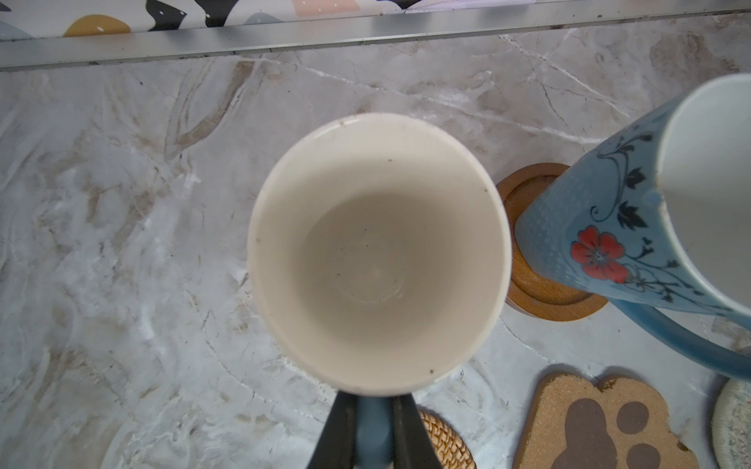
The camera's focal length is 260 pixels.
Still short of the light blue cup after the jaws advance 3 cm straight ahead?
no
Quick one: lateral offset from the jaws to the light blue cup?
8.9 cm to the right
Up or down in the image to point at the light blue cup?
up
